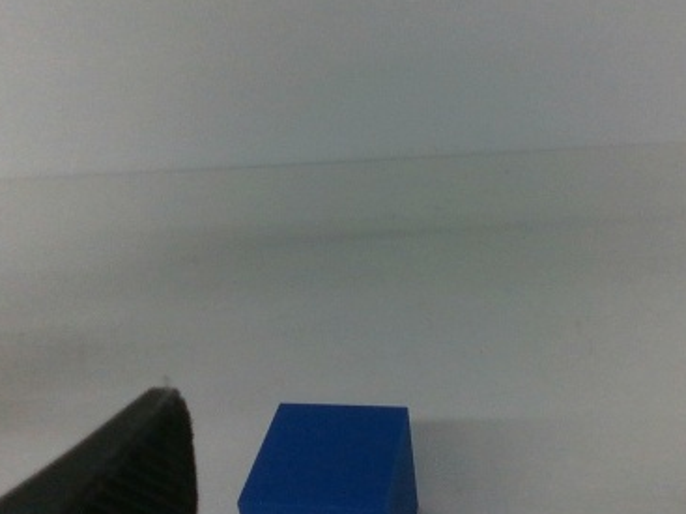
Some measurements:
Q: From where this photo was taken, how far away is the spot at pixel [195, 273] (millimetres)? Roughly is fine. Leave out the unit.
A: 518
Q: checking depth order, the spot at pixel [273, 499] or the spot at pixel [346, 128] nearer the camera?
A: spot at pixel [273, 499]
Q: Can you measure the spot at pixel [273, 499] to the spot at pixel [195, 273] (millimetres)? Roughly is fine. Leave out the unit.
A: 253
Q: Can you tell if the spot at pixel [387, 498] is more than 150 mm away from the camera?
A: Yes
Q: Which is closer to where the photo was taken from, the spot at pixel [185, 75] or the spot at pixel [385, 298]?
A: spot at pixel [385, 298]
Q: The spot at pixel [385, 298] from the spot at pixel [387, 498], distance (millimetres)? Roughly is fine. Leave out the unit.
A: 201
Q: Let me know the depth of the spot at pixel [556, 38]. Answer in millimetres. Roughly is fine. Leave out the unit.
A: 576
